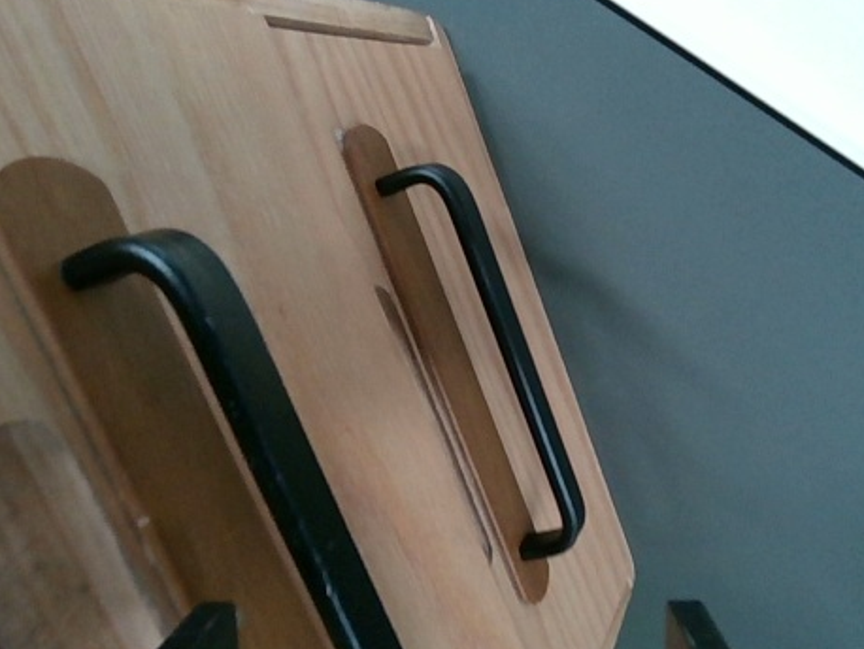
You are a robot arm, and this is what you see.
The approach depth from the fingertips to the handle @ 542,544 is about 146 millimeters.
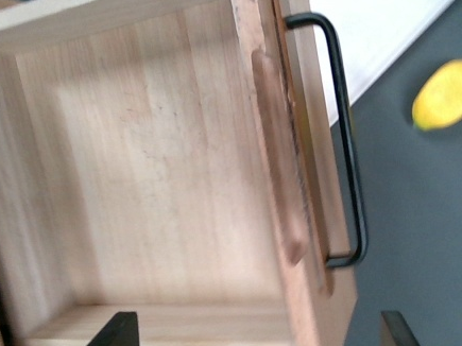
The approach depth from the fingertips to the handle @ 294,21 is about 114 millimeters.
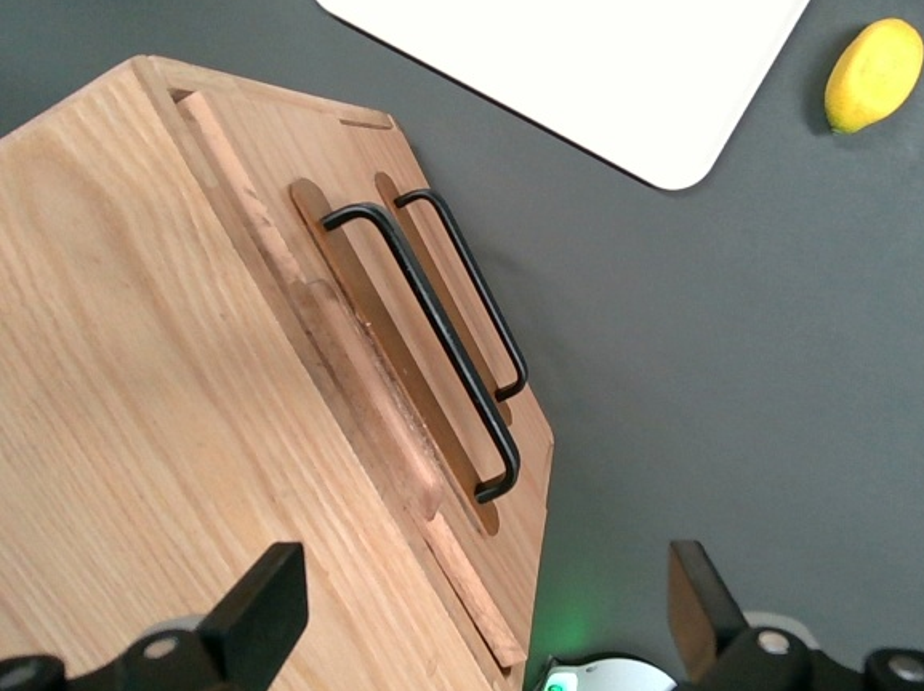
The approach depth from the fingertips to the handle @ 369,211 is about 148 millimeters.
